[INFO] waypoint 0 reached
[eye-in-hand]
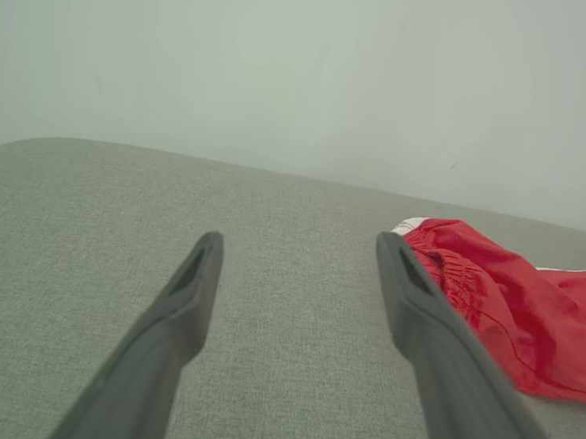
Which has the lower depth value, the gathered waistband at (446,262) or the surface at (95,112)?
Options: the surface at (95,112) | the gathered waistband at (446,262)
the gathered waistband at (446,262)
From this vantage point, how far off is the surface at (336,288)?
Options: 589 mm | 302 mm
302 mm
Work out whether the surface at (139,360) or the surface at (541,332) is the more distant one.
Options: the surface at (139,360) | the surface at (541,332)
the surface at (541,332)
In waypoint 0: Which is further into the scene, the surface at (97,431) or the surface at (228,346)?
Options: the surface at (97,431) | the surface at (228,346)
the surface at (228,346)
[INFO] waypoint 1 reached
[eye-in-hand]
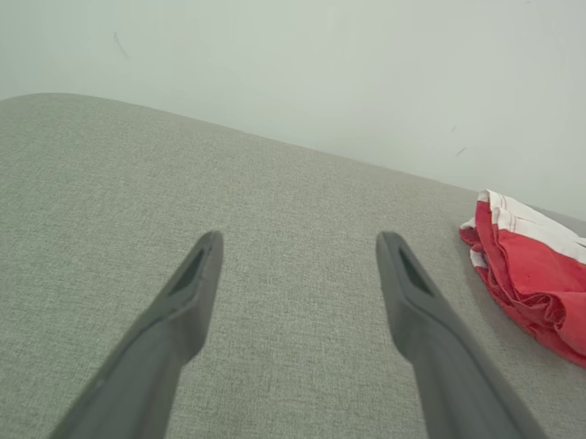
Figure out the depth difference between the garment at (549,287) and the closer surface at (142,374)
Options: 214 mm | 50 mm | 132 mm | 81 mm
214 mm
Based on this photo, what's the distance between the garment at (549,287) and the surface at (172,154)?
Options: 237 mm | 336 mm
336 mm
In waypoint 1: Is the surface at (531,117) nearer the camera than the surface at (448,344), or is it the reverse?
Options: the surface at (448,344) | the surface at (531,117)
the surface at (448,344)
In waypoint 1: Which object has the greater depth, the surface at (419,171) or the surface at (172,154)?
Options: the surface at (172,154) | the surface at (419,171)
the surface at (419,171)
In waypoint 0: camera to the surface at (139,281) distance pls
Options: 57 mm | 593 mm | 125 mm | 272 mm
272 mm
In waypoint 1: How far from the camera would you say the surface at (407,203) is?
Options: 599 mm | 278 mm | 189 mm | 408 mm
408 mm
